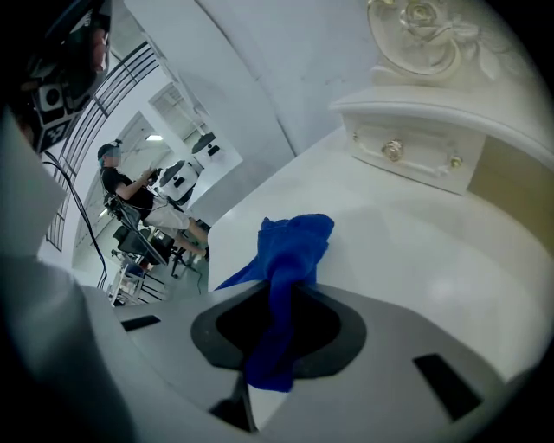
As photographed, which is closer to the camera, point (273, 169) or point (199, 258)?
point (273, 169)

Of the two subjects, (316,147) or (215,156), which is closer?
(316,147)

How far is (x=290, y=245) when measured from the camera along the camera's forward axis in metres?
0.10

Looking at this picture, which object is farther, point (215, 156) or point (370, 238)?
point (215, 156)

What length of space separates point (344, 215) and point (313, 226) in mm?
62

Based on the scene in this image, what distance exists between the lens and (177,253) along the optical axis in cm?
189.9

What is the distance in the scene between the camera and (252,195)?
0.29 metres

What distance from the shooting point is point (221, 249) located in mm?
231

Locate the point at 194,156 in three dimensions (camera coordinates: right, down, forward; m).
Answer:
(-1.229, -0.909, 1.602)

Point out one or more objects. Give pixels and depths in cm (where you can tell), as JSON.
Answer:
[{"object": "small knobbed drawer", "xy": [416, 152]}, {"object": "cloth", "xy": [290, 246], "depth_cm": 10.1}]

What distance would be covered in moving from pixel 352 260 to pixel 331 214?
64 millimetres

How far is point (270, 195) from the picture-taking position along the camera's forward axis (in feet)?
0.83

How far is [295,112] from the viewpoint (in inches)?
16.72

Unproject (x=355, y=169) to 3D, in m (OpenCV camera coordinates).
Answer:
(0.120, -0.078, 0.182)

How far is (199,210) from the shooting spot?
61.0cm

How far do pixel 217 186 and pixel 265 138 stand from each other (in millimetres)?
326

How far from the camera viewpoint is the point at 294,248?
0.328ft

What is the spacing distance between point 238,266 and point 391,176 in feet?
0.83
